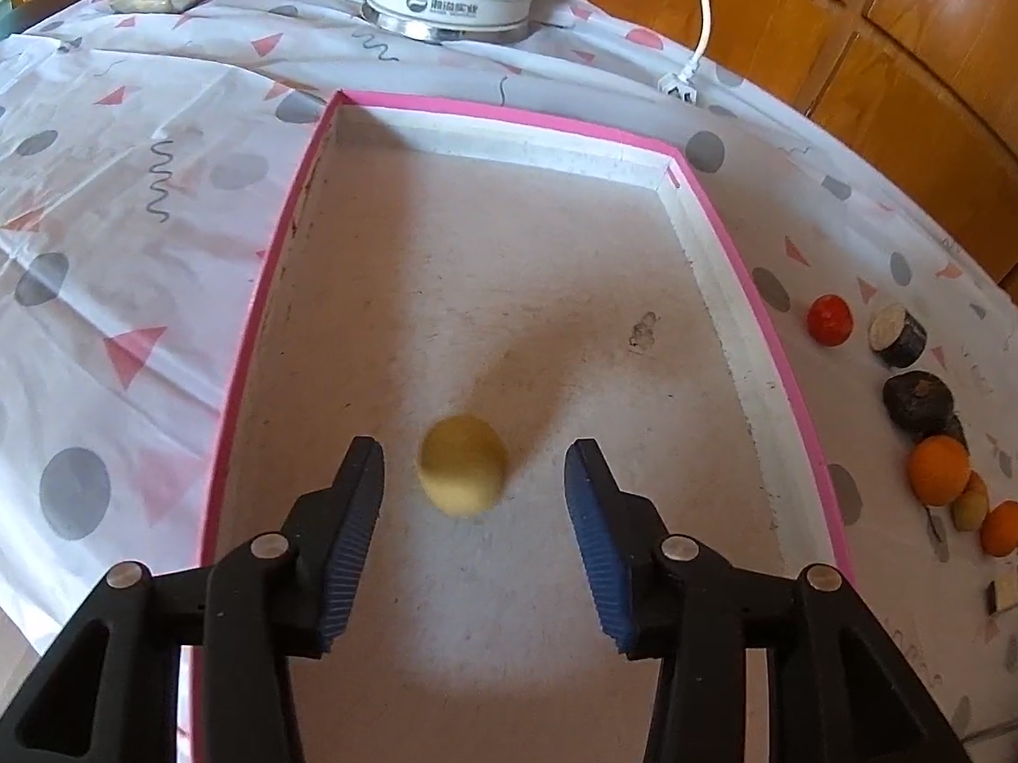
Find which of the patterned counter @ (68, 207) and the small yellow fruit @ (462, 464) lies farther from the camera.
the patterned counter
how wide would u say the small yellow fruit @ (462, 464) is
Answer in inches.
1.1 in
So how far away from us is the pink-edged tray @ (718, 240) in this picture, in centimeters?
21.1 cm
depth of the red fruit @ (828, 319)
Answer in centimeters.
21.9 cm
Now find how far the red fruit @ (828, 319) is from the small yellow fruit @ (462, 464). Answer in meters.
0.215 m
